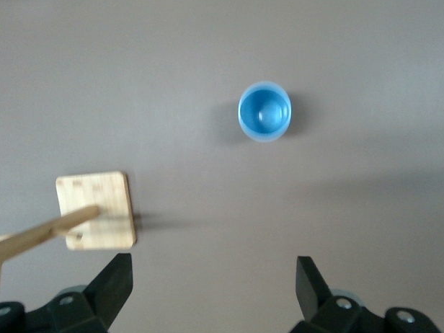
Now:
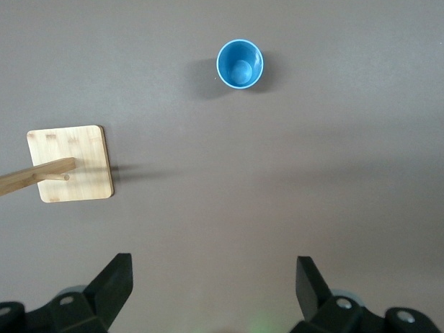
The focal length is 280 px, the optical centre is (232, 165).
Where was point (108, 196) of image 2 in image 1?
[130, 244]
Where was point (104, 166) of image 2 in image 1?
[126, 213]
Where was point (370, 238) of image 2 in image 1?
[433, 309]
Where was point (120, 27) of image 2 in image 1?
[144, 74]
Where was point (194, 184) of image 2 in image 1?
[219, 235]
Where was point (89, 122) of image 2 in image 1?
[114, 169]
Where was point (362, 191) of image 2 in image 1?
[418, 249]
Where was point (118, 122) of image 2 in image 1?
[141, 168]
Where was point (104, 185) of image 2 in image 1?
[126, 233]
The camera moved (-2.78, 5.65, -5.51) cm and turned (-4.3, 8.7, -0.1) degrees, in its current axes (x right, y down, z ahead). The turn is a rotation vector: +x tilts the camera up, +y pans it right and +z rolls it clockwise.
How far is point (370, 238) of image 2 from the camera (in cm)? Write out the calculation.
Same point in image 1: (433, 309)
Lens distortion: small
With the camera's turn undone = (433, 309) rotated by (4.3, -8.7, 0.1) degrees = (369, 273)
Shift in y = 273 − 238 = 35 px
Pixels from centre = 273 − 165 = 108 px
Depth = (focal length × move down − pixels from centre × move ahead) / shift = (280 × 5.65 − 108 × (-5.51)) / 35 = (1582 − (-595.08)) / 35 = 2177.08 / 35 = 62.2 cm
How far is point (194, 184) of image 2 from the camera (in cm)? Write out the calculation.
Same point in image 1: (219, 235)
Lens distortion: small
With the camera's turn undone = (219, 235) rotated by (4.3, -8.7, 0.1) degrees = (176, 214)
Shift in y = 214 − 184 = 30 px
Pixels from centre = 214 − 165 = 49 px
Depth = (focal length × move down − pixels from centre × move ahead) / shift = (280 × 5.65 − 49 × (-5.51)) / 30 = (1582 − (-269.99)) / 30 = 1851.99 / 30 = 61.7 cm
